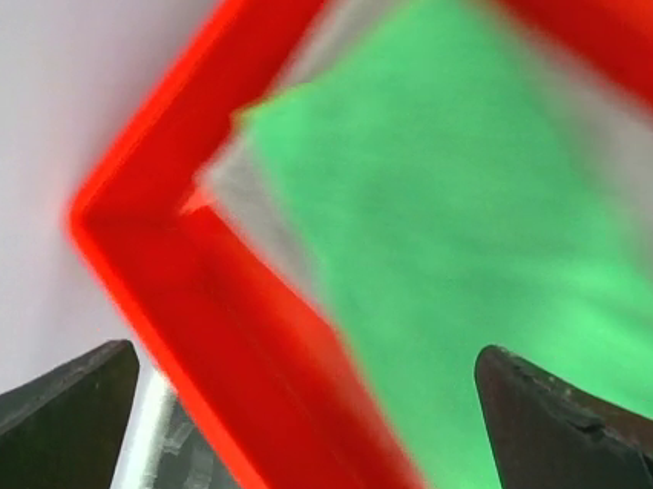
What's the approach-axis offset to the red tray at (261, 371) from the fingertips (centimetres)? 11.8
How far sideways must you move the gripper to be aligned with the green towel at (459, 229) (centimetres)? right by 7.9
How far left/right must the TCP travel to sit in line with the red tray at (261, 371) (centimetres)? left by 3.1
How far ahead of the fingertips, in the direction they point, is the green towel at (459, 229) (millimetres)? 150
